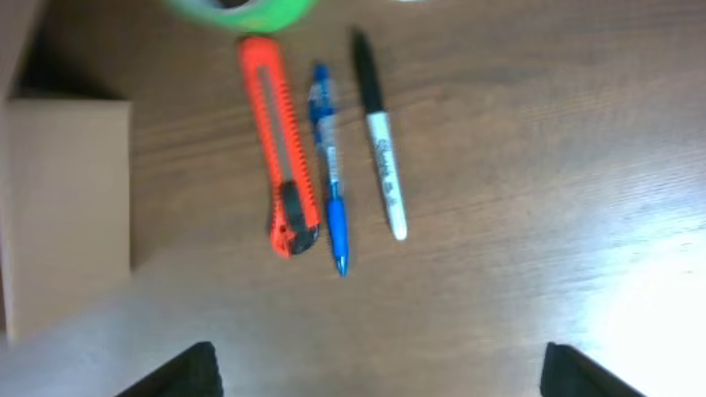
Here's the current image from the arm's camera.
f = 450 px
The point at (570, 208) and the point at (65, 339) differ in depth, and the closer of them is the point at (570, 208).
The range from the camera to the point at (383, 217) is 317 millimetres.
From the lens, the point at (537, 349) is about 318 millimetres away.
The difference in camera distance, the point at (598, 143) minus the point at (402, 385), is -64 millimetres.
